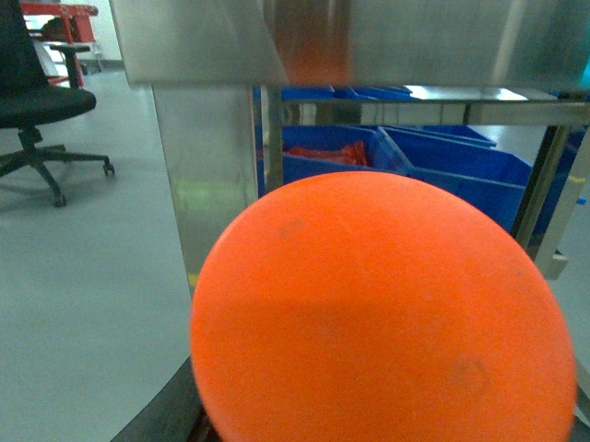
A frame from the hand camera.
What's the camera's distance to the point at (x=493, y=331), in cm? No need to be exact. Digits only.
6
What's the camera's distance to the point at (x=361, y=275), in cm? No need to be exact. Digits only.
7
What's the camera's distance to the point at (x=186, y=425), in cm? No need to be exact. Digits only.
6
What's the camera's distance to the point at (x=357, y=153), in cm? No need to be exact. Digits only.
110
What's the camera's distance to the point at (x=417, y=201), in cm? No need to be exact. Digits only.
8
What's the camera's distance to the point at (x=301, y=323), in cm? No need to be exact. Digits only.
6
